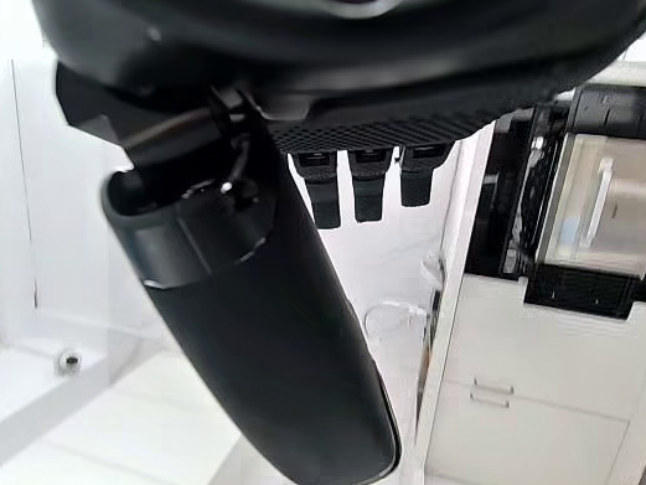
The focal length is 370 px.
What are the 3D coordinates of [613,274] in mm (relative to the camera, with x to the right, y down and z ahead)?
(866, 97, 1131)

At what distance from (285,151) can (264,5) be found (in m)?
0.04

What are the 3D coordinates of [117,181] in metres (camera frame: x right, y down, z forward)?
(-0.033, -0.010, 0.060)

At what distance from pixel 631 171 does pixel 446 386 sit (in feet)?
2.78

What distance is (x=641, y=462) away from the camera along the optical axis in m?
1.17

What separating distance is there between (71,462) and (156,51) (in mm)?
1722

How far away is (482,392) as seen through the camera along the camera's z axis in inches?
50.58

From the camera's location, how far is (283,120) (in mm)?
63

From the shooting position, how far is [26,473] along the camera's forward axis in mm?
1243

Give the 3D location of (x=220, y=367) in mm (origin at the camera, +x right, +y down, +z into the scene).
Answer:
(-20, 24, 72)

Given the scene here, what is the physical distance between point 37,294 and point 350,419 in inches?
87.43

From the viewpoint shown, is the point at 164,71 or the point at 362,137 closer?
the point at 164,71

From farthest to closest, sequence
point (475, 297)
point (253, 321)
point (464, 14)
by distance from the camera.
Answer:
1. point (475, 297)
2. point (253, 321)
3. point (464, 14)

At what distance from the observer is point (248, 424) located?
0.258 ft

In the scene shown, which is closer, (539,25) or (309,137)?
(539,25)

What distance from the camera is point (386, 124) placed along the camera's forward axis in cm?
7.6

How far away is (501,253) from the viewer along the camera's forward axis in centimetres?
116.3

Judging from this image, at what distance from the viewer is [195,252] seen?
60 millimetres

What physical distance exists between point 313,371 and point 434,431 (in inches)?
58.90

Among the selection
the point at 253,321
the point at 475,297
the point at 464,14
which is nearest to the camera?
the point at 464,14

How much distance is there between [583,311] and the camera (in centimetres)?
116.7

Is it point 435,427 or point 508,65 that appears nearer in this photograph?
point 508,65

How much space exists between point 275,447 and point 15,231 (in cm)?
212.5
